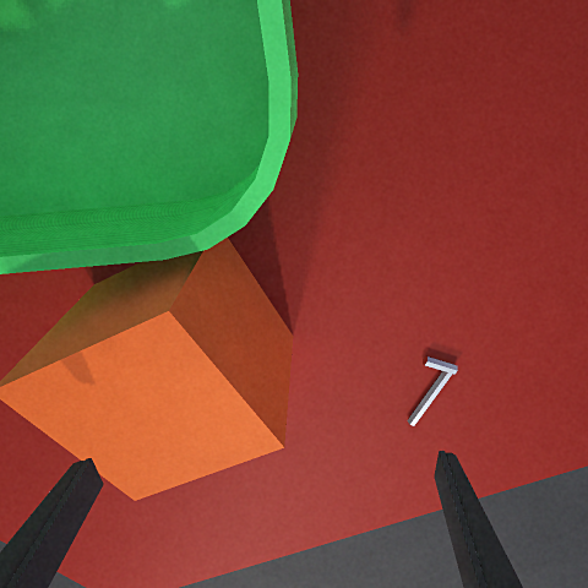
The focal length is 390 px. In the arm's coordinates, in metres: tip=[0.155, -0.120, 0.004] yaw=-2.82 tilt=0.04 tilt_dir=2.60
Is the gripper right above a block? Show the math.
Block: at (162, 373)
Where the gripper would land: (286, 310)
Gap right in the image ≈ -0.027 m
Gap up in the image ≈ 0.018 m (measured in the arm's xy plane; from this camera angle, the point appears below the landing spot)
Image right, in the arm's axes = (cos(yaw), sin(yaw)) = (cos(-2.82), sin(-2.82)) = (-0.949, -0.316)
Image up, in the arm's axes = (-sin(yaw), cos(yaw)) = (0.316, -0.949)
Move = gap right * image right + gap up * image up = -0.027 * (-0.949, -0.316) + 0.018 * (0.316, -0.949) = (0.031, -0.009) m
New position = tip + move = (0.155, -0.120) + (0.031, -0.009) = (0.186, -0.129) m
Length of the move = sqrt(0.031^2 + (-0.009)^2) = 0.032 m
Lined up (within 0.02 m)? 0.032 >= 0.02, so no
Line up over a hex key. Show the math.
Hex key: at (435, 386)
Where the gripper would land: (286, 310)
Gap right in the image ≈ 0.065 m
Gap up in the image ≈ -0.040 m
Image right, in the arm's axes = (cos(yaw), sin(yaw)) = (cos(-2.82), sin(-2.82)) = (-0.949, -0.316)
Image up, in the arm's axes = (-sin(yaw), cos(yaw)) = (0.316, -0.949)
Move = gap right * image right + gap up * image up = 0.065 * (-0.949, -0.316) + (-0.040) * (0.316, -0.949) = (-0.074, 0.017) m
New position = tip + move = (0.155, -0.120) + (-0.074, 0.017) = (0.081, -0.103) m
Length of the move = sqrt((-0.074)^2 + 0.017^2) = 0.076 m
Lined up already (within 0.02 m)? 0.076 >= 0.02, so no
